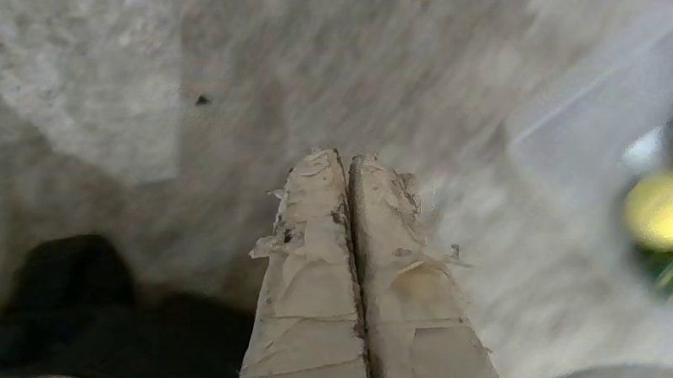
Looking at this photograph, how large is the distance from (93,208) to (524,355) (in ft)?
1.646

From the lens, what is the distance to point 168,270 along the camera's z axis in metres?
0.594

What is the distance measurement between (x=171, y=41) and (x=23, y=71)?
15.5cm

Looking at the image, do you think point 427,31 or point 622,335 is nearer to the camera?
point 427,31

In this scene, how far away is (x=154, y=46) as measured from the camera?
492 mm

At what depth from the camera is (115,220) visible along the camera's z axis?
0.571 metres

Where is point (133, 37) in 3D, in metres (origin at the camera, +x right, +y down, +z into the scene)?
(-0.188, -0.139, 0.490)

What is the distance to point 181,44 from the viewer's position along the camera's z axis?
491mm

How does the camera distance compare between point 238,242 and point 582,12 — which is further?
point 238,242

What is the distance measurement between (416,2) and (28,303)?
43.2 cm

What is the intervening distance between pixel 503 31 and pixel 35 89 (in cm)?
43.9

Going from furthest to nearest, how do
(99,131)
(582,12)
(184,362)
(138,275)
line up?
(138,275), (99,131), (582,12), (184,362)

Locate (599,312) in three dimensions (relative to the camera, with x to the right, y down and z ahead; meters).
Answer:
(0.277, 0.131, 0.590)

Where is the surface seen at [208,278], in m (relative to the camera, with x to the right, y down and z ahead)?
(-0.144, 0.100, 0.596)

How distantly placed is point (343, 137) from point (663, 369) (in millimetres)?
442

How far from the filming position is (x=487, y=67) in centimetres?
48.8

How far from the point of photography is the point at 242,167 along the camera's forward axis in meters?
0.539

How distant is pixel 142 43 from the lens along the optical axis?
0.492 meters

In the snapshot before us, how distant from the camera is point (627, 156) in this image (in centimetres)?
51.7

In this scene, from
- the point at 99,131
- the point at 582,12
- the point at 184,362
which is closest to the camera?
the point at 184,362

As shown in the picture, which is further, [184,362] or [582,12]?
[582,12]

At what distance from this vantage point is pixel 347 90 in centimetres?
50.2

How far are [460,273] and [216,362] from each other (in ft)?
0.922
